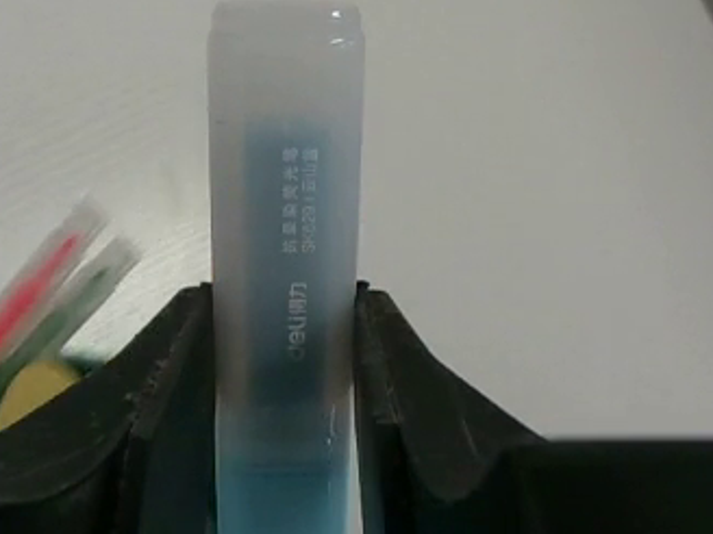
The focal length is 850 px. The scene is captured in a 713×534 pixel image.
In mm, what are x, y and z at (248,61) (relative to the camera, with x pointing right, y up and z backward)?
(-16, 30, -121)

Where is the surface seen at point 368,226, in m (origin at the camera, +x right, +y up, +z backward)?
(0.005, 0.018, -0.375)

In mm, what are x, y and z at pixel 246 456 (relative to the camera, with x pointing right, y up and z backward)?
(-19, -32, -146)

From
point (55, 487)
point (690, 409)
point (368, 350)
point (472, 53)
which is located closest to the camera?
point (55, 487)

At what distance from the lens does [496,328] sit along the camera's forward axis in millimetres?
401

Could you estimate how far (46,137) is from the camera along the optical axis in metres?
0.31

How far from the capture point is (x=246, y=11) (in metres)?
0.12

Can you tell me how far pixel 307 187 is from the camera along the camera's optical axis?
0.13m

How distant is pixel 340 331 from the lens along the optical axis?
0.14 meters

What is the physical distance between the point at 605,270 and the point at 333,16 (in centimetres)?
35.1

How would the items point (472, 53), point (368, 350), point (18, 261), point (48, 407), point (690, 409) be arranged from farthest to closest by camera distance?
point (690, 409) > point (472, 53) > point (18, 261) > point (368, 350) > point (48, 407)

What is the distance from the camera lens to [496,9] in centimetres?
44.2

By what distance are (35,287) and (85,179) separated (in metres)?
0.13

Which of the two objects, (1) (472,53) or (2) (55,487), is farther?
(1) (472,53)

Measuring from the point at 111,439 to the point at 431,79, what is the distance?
0.35 metres

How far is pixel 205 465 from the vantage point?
0.410 ft

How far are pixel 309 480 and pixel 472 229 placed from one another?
270mm

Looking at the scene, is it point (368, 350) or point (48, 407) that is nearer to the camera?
point (48, 407)

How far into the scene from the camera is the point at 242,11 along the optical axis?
4.86 inches

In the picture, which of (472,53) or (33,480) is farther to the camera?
(472,53)

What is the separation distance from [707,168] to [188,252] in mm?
328

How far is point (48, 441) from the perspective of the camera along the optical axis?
8.3cm

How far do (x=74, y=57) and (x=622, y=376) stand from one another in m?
0.30
